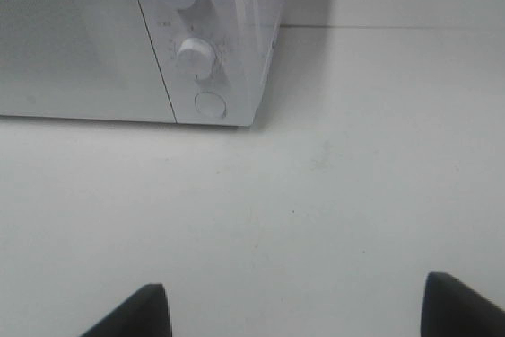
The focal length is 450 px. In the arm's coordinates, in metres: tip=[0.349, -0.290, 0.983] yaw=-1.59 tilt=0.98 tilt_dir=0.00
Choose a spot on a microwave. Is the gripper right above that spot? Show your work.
Microwave: pixel (148, 57)
Spot straight below the gripper: below the picture
Offset right in the picture ≈ -0.143 m
Offset up in the picture ≈ 0.344 m
Picture right, in the arm's axes = (cos(yaw), sin(yaw)) = (cos(-1.59), sin(-1.59)) = (-0.019, -1.000)
Picture up, in the arm's axes = (-sin(yaw), cos(yaw)) = (1.000, -0.019)
Move = offset right × picture right + offset up × picture up = -0.143 × (-0.019, -1.000) + 0.344 × (1.000, -0.019) = (0.347, 0.136) m
Target = tip + move = (0.349, -0.290) + (0.347, 0.136) = (0.696, -0.154) m
Length of the move = √(0.347² + 0.136²) = 0.373 m
Lined up (within 0.02 m)? 0.373 ≥ 0.02, so no
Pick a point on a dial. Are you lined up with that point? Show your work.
Dial: pixel (195, 53)
Spot straight below the gripper: below the picture
Offset right in the picture ≈ -0.087 m
Offset up in the picture ≈ 0.321 m
Picture right, in the arm's axes = (cos(yaw), sin(yaw)) = (cos(-1.59), sin(-1.59)) = (-0.019, -1.000)
Picture up, in the arm's axes = (-sin(yaw), cos(yaw)) = (1.000, -0.019)
Move = offset right × picture right + offset up × picture up = -0.087 × (-0.019, -1.000) + 0.321 × (1.000, -0.019) = (0.323, 0.081) m
Target = tip + move = (0.349, -0.290) + (0.323, 0.081) = (0.672, -0.209) m
Length of the move = √(0.323² + 0.081²) = 0.333 m
Lined up (within 0.02 m)? 0.333 ≥ 0.02, so no
